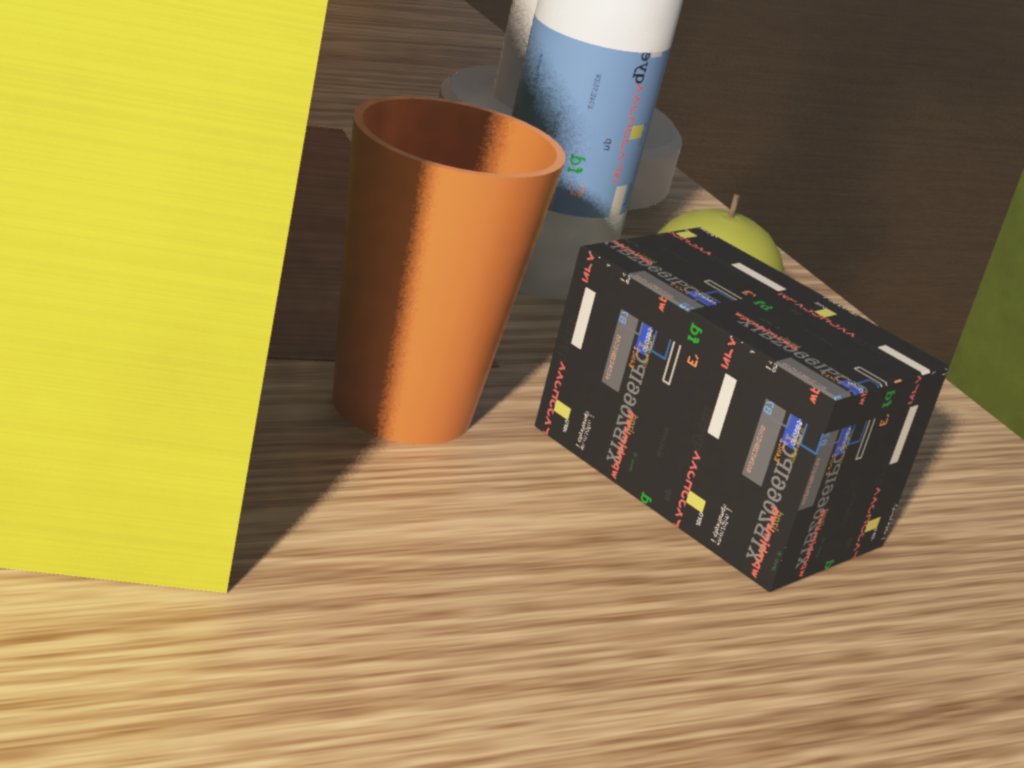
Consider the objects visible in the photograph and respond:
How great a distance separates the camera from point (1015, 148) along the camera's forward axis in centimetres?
403.7

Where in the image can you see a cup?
(433, 259)

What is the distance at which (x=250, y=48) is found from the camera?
16.66 inches

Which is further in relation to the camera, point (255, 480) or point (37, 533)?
point (255, 480)

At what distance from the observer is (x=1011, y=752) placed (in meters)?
0.515

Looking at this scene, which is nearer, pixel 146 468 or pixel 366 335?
pixel 146 468

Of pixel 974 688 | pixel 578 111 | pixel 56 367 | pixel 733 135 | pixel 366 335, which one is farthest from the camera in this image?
pixel 733 135

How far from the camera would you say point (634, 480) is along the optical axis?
23.71 inches

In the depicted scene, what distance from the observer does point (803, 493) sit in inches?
21.60

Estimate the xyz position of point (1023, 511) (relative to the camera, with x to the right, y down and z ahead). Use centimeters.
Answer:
(20.0, 5.0, 66.2)

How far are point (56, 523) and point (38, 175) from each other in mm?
105

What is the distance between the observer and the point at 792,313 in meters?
0.588

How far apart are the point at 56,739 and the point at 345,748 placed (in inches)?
2.94

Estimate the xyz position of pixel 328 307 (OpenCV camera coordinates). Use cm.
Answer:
(-7.5, -3.1, 68.7)

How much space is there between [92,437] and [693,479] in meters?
0.212

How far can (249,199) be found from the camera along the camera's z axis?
1.450 feet

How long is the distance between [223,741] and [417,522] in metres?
0.133

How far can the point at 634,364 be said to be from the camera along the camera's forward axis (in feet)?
1.945
